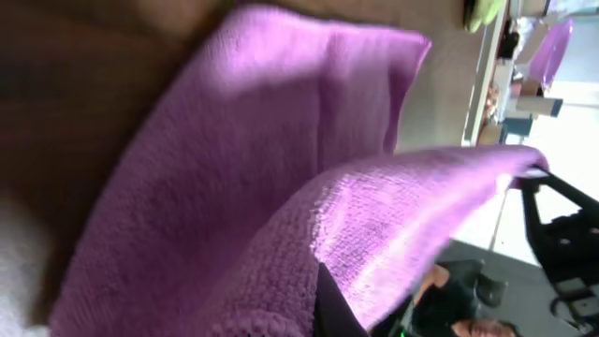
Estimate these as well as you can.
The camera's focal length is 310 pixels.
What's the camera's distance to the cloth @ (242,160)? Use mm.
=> Approximately 144 mm.
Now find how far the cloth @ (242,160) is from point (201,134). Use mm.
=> Roughly 27 mm in a straight line.
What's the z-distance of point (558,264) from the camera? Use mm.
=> I'd say 234 mm.
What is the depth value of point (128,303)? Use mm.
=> Roughly 103 mm.
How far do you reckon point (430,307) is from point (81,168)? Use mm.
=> Close to 1953 mm.
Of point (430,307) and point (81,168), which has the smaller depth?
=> That's point (81,168).
